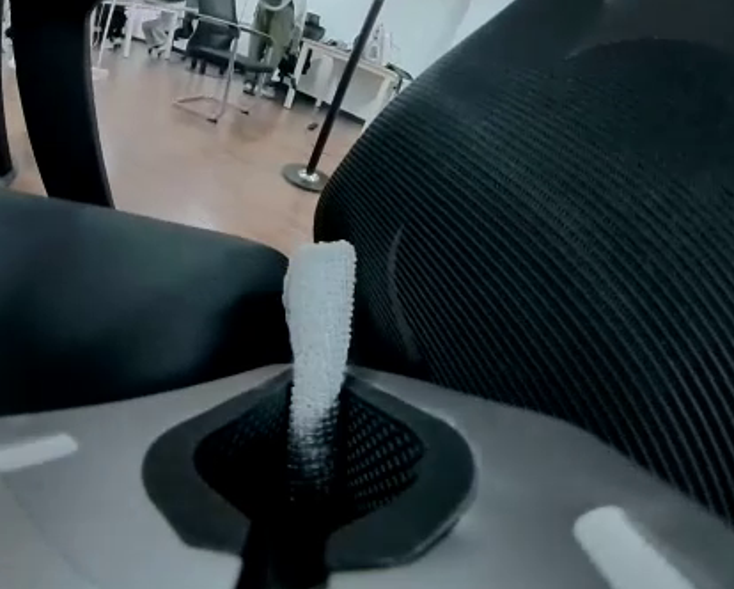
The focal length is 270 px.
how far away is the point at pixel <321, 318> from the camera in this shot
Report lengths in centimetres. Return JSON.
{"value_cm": 9.2}
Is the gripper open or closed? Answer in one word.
Closed
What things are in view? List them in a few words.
Gripper, black chairs, white desks, pole with round base, floor
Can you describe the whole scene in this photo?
A white, textured gripper tip sits in the middle of the view, close to a black chair with a padded seat and a ribbed back. Behind it is a room with a brown floor, white desks, another chair and a dark pole on a round base.
